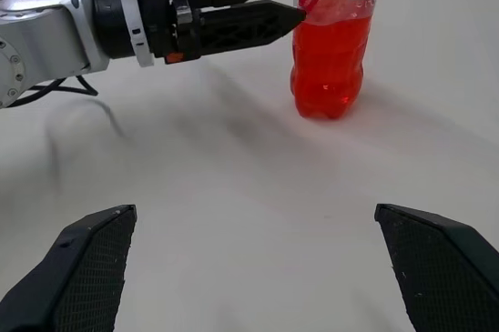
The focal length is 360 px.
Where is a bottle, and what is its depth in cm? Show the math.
Position in the image: (330, 39)
Edges: (292, 39), (367, 41)
Apparent size = √((367 − 292)² + (41 − 39)²) = 75 px
True size ≈ 5.4 cm
Depth = focal length × true size ÷ apparent size = 360 × 5.4 ÷ 75 = 25.9 cm
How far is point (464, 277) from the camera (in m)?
0.068
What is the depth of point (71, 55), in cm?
24.3
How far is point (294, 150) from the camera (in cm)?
28.5
